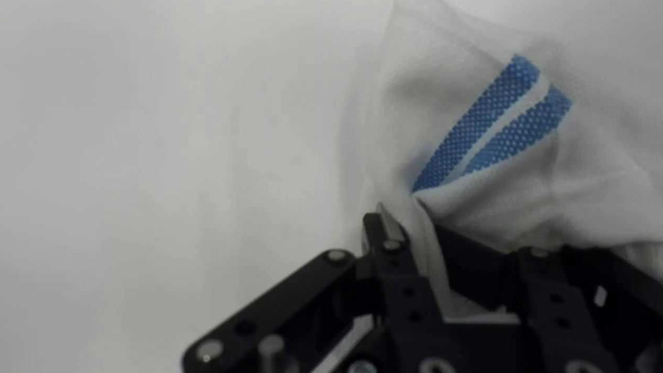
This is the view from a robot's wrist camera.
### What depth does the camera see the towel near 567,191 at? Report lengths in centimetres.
13.5 centimetres

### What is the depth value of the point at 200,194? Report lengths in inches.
9.4 inches

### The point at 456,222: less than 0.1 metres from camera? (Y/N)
N

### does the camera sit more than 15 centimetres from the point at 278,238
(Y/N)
Y

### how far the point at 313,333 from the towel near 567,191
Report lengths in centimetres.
10.0 centimetres

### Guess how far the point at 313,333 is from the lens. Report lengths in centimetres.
10.8 centimetres

